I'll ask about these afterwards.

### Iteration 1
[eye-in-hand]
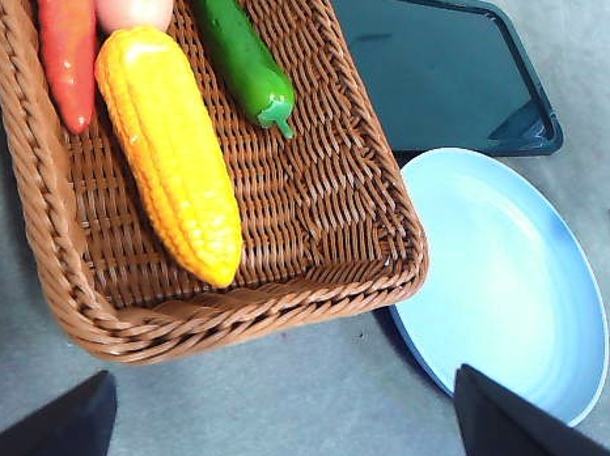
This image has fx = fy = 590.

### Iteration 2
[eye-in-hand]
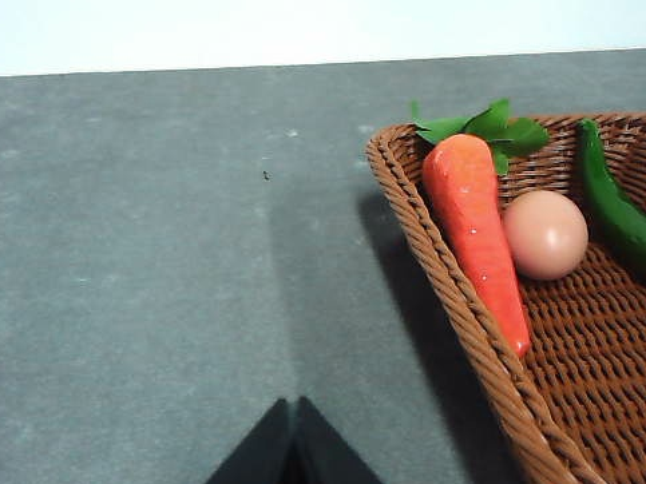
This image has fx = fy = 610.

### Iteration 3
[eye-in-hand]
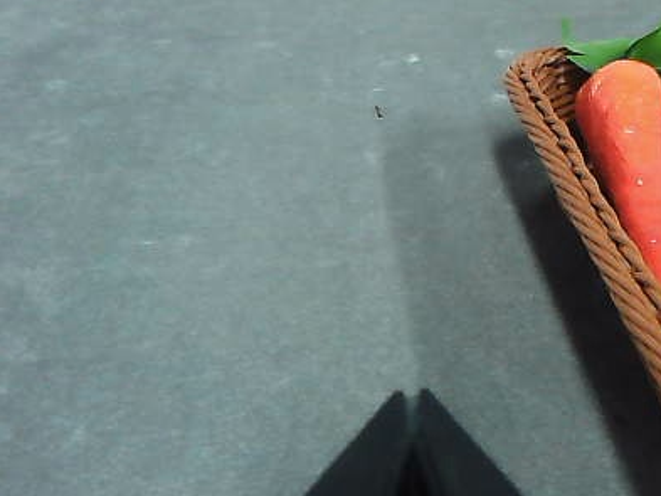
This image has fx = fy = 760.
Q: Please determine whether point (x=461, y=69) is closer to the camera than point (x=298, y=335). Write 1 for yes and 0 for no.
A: 0
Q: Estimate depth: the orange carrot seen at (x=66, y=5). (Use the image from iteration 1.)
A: 0.296 m.
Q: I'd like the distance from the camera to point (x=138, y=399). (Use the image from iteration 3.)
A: 0.295 m.
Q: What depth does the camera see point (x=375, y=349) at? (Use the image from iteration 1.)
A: 0.361 m.
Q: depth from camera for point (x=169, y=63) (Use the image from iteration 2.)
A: 0.709 m.
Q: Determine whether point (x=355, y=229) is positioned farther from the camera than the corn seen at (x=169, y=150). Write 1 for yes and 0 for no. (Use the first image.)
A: 1
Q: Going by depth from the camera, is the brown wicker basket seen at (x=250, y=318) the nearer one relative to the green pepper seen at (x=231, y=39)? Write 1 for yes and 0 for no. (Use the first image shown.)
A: 1
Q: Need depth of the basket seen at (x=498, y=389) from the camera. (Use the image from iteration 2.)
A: 0.204 m.
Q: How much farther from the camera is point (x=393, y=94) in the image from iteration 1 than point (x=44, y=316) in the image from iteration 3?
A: 0.136 m.
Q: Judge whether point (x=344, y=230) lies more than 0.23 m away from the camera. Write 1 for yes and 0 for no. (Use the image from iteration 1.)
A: 1
